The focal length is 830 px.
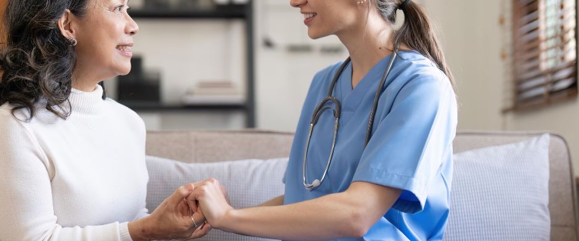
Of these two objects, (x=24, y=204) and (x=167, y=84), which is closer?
(x=24, y=204)

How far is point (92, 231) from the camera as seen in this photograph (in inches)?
56.4

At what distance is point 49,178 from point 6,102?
17 cm

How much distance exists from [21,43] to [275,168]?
0.70 metres

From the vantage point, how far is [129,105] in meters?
3.91

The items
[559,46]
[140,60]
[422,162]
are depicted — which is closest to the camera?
[422,162]

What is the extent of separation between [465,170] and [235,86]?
207 cm

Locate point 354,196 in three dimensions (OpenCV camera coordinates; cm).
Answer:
(10, 12, 135)

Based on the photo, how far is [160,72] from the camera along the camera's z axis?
4.10 metres

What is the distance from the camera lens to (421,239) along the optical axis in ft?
4.98

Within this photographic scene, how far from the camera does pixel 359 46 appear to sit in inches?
62.8

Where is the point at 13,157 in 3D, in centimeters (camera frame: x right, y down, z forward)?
(-47, 6, 139)

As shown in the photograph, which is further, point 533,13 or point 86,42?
point 533,13

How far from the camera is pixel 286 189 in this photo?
170cm

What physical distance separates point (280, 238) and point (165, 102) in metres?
2.87

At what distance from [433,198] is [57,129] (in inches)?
26.8

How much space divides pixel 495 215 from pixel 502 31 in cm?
194

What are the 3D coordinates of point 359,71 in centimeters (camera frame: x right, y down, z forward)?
(14, -9, 162)

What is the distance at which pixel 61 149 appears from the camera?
1.46 meters

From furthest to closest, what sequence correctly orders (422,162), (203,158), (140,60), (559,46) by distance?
1. (140,60)
2. (559,46)
3. (203,158)
4. (422,162)

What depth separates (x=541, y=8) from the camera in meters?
3.27

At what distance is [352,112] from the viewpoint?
157cm

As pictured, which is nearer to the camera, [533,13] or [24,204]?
[24,204]
